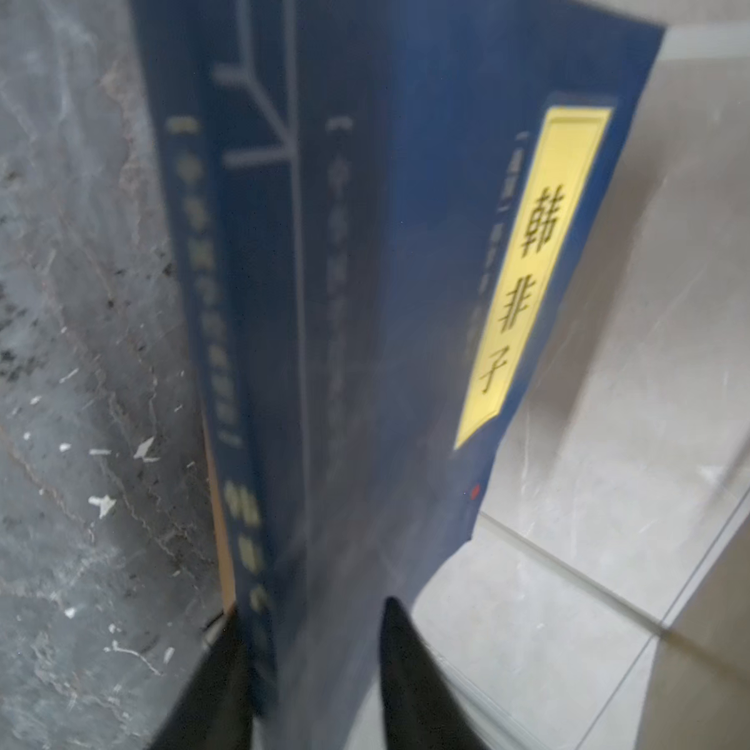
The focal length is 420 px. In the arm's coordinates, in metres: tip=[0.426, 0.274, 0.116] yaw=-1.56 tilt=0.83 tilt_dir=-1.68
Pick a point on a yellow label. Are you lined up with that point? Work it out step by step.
Yellow label: pixel (574, 126)
Spot straight below the gripper: (104, 416)
Error right in the picture ≈ 0.103 m
Error up in the picture ≈ 0.087 m
Picture right, in the arm's axes = (cos(yaw), sin(yaw)) = (cos(-1.56), sin(-1.56)) = (0.011, -1.000)
Picture up, in the arm's axes = (-sin(yaw), cos(yaw)) = (1.000, 0.011)
Move = error right × picture right + error up × picture up = 0.103 × (0.011, -1.000) + 0.087 × (1.000, 0.011) = (0.088, -0.102) m
Goal = tip + move = (0.426, 0.274) + (0.088, -0.102) = (0.514, 0.172) m
Distance to move = √(0.088² + (-0.102)²) = 0.135 m
Lined up (within 0.02 m)? 0.135 ≥ 0.02, so no
